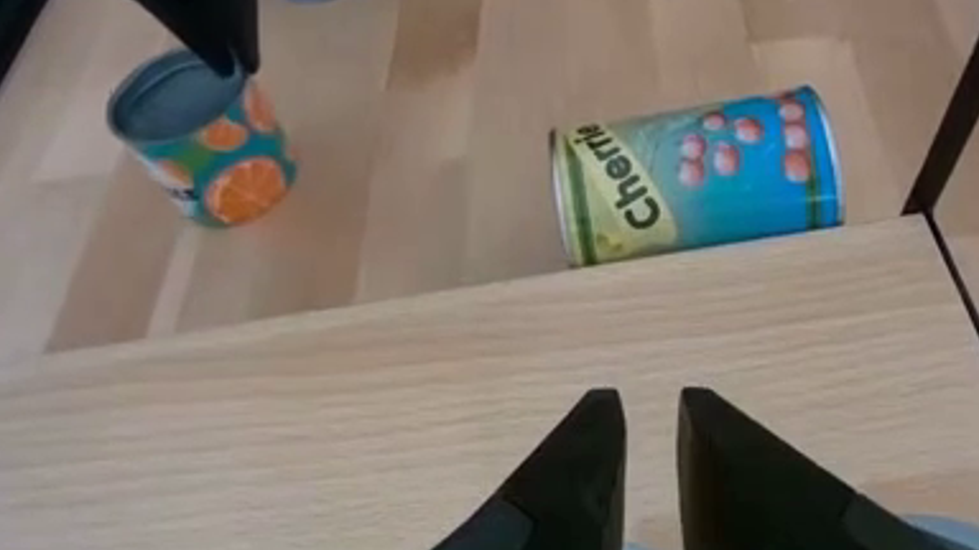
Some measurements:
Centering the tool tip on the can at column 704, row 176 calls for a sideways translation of 3.7 centimetres to the right.
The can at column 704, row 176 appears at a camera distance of 28.7 centimetres.
